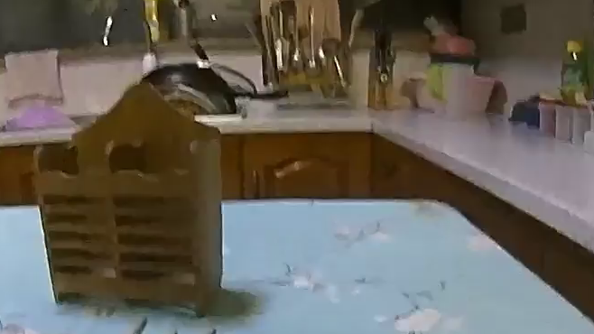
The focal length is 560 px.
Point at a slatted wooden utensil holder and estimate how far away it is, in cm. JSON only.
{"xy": [128, 196], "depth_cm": 39.6}
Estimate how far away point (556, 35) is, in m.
1.226
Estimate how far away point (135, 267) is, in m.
0.410
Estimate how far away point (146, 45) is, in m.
1.940
